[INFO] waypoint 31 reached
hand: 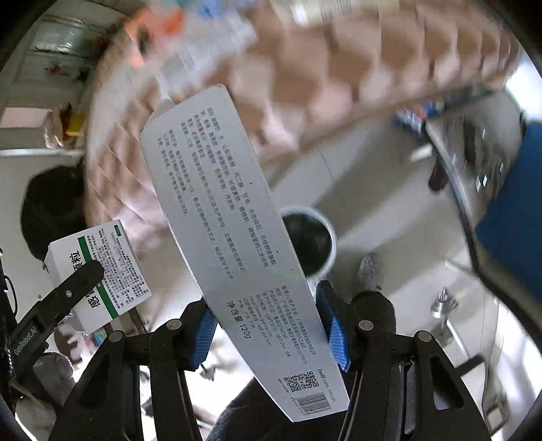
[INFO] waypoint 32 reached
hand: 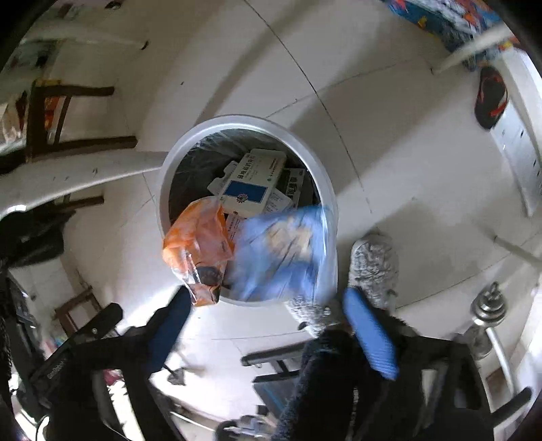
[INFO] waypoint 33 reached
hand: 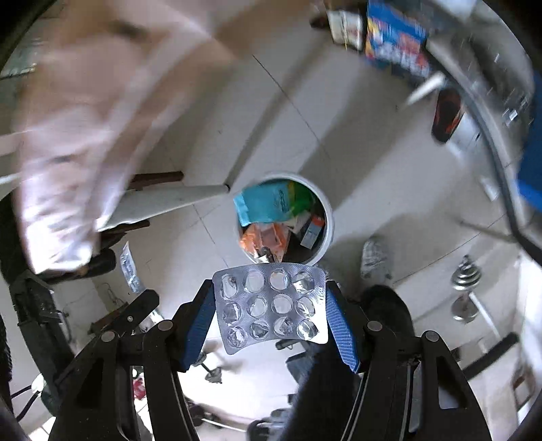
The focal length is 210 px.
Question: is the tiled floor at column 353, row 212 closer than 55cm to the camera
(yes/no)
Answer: no

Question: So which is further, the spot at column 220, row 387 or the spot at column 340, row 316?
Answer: The spot at column 220, row 387 sits farther back.

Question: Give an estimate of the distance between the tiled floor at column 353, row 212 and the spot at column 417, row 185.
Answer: 26.6cm

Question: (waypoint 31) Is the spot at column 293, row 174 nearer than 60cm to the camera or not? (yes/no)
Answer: no

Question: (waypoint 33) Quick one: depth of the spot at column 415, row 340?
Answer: Looks like 6.3cm.

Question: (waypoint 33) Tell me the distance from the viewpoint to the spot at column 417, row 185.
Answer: It's 57.9cm away.

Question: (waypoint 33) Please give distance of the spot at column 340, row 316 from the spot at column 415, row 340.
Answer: Looks like 3.9cm.

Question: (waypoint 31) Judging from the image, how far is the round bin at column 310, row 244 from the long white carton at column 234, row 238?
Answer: About 71.7cm, straight-line.

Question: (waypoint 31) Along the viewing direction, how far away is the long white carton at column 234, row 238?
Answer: Around 9.0cm.

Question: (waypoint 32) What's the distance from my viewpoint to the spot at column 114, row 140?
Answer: Close to 53.0cm.

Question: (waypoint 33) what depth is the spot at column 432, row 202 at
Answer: It's about 57.0cm away.

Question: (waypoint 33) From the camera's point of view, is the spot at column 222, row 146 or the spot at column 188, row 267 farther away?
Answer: The spot at column 188, row 267 is further away.

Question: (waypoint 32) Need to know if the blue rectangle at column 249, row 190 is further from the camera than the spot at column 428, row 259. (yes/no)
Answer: no

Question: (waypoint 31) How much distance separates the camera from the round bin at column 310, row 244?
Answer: 78.4cm, roughly.

